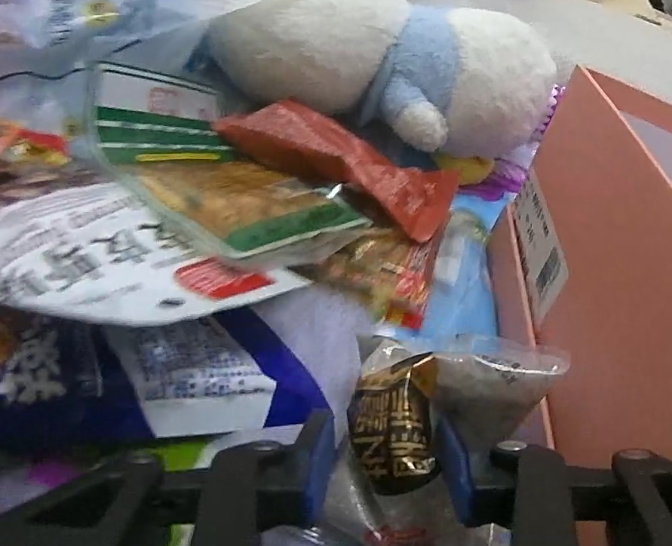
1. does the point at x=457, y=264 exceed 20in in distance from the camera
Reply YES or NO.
NO
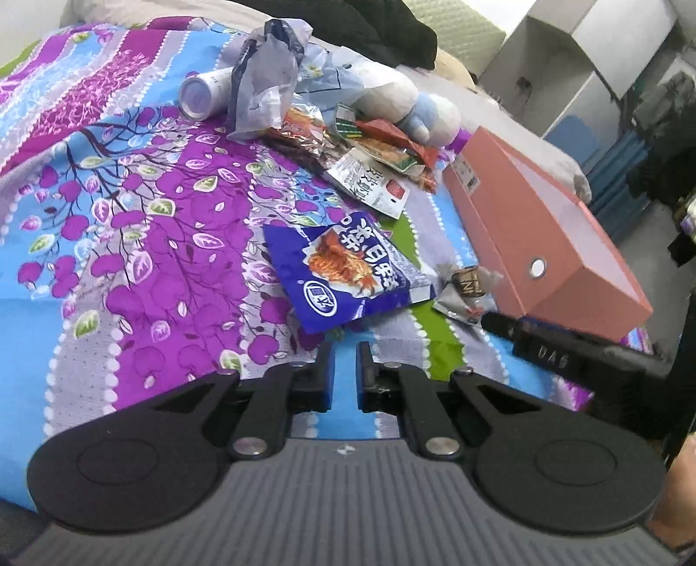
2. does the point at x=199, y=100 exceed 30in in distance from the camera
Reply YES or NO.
NO
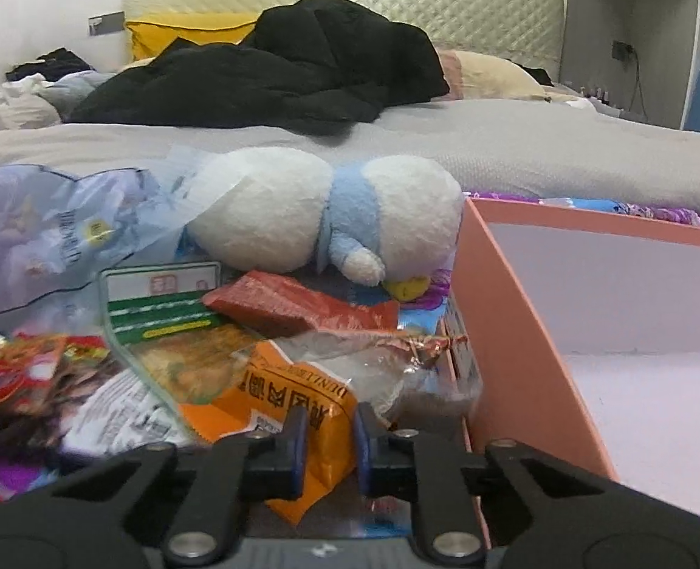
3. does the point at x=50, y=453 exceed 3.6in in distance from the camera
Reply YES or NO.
YES
